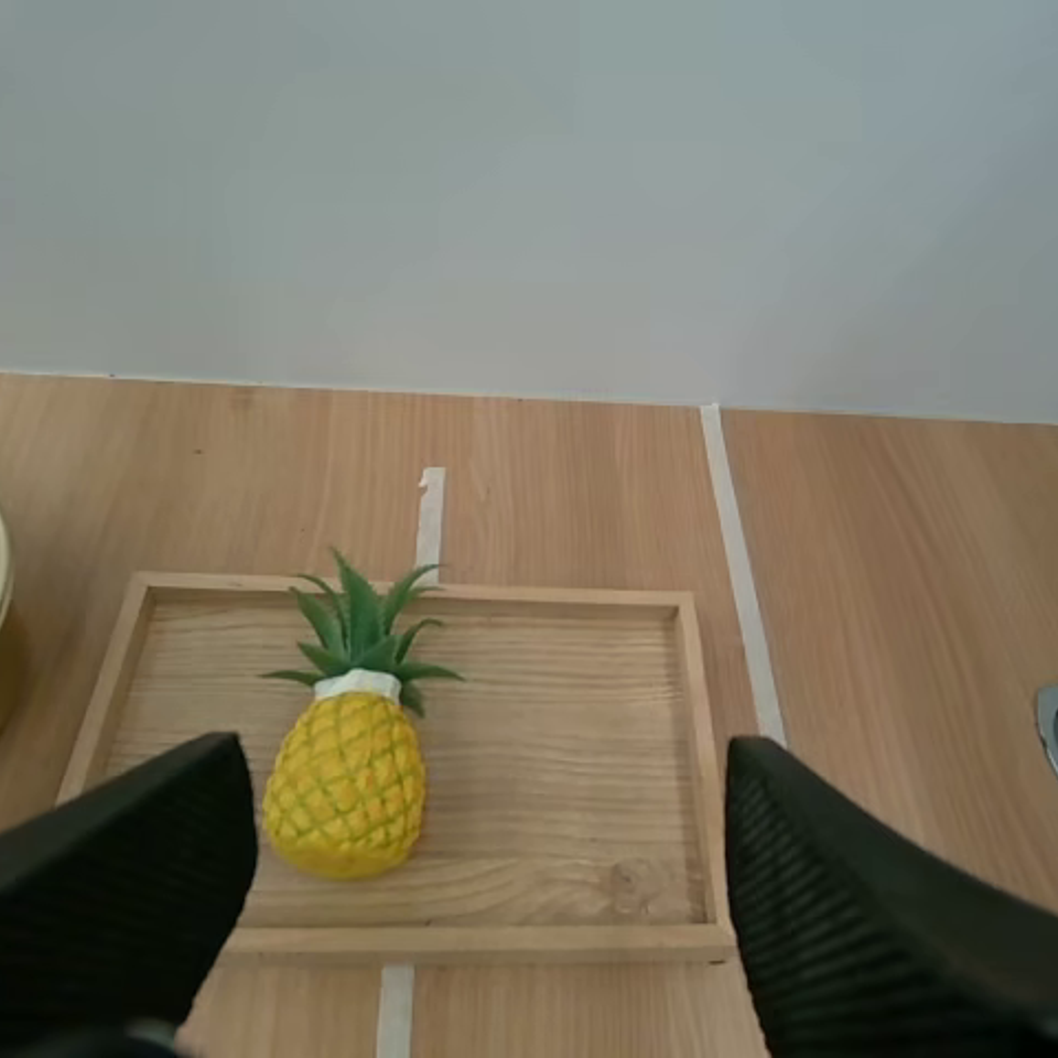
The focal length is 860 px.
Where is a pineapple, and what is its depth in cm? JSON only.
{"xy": [342, 805], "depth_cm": 29.3}
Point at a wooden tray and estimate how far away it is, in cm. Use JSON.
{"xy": [571, 825], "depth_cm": 35.4}
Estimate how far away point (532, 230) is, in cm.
42.0
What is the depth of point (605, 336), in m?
0.476
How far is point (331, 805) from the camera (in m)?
0.293
